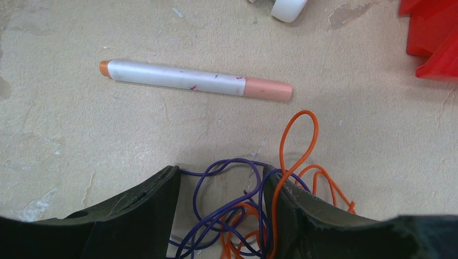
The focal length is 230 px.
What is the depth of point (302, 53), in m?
0.160
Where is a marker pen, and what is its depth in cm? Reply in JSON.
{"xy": [123, 70], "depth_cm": 14.4}
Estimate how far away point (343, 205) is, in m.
0.156
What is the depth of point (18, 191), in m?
0.149
